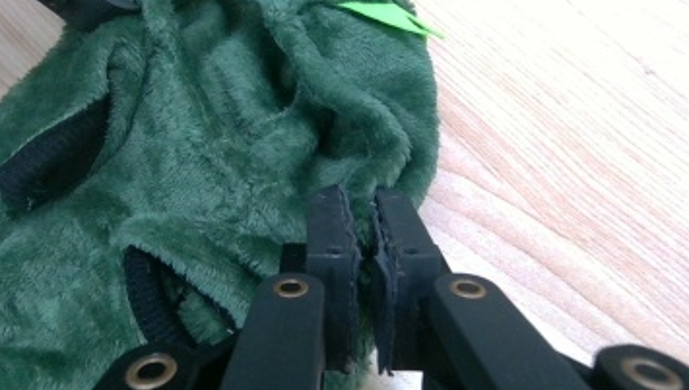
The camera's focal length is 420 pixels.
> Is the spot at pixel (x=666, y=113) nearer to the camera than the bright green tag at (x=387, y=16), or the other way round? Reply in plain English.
The bright green tag at (x=387, y=16).
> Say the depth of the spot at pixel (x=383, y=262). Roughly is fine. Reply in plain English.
Somewhere near 3 inches.
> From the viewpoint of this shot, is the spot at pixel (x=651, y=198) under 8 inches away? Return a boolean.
True
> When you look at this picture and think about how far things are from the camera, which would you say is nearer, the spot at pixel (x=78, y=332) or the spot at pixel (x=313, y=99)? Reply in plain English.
The spot at pixel (x=78, y=332) is nearer.
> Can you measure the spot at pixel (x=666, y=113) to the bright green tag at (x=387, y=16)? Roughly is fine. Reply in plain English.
5 inches or so.
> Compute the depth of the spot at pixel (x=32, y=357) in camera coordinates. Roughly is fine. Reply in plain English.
It's about 4 inches away.
